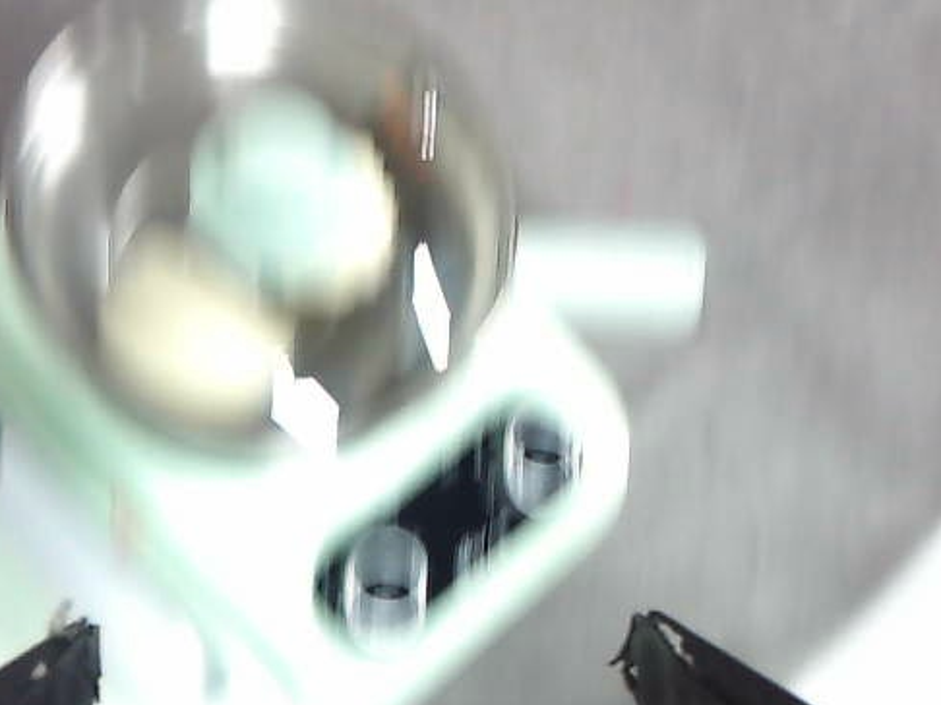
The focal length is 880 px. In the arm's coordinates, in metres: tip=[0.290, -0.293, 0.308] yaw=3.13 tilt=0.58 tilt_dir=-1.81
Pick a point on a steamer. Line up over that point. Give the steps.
Steamer: at (260, 221)
Where the gripper would land: (290, 628)
Offset right in the picture ≈ -0.016 m
Offset up in the picture ≈ 0.109 m
Picture right, in the arm's axes = (cos(yaw), sin(yaw)) = (cos(3.13), sin(3.13)) = (-1.000, 0.012)
Picture up, in the arm's axes = (-sin(yaw), cos(yaw)) = (-0.012, -1.000)
Move = offset right × picture right + offset up × picture up = -0.016 × (-1.000, 0.012) + 0.109 × (-0.012, -1.000) = (0.015, -0.109) m
Goal = tip + move = (0.290, -0.293) + (0.015, -0.109) = (0.305, -0.402) m
Distance to move = √(0.015² + (-0.109)²) = 0.110 m
Lined up before moving (within 0.02 m)? 0.110 ≥ 0.02, so no
